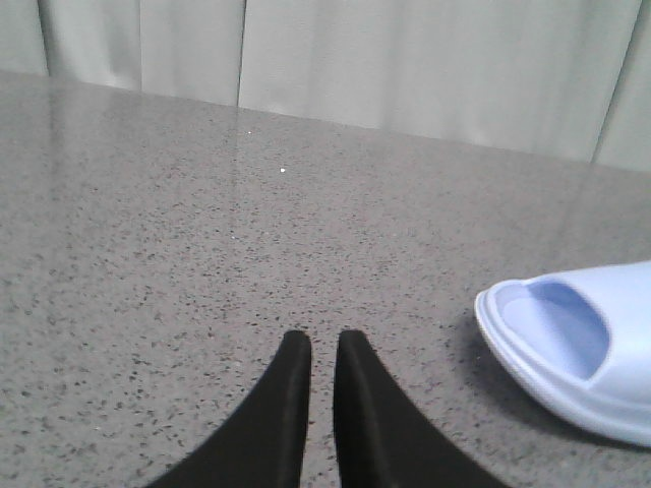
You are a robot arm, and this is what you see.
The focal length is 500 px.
The z-distance from the camera to the spot at pixel <55, 66> is 0.620 meters.
The z-distance from the camera to the spot at pixel <552, 319> is 0.256 meters.
The z-distance from the camera to the spot at pixel <176, 89> is 0.621 meters.
The z-distance from the camera to the spot at pixel <240, 367> is 0.222 meters.
The z-distance from the camera to the spot at pixel <227, 189> is 0.396 meters.
The z-distance from the camera to the spot at pixel <449, 368> is 0.244 meters.
The distance between the lens and the spot at pixel <377, 445> is 0.070 meters.
Measured point to point, the spot at pixel <227, 189> and the spot at pixel <240, 367> are 0.200 meters apart.
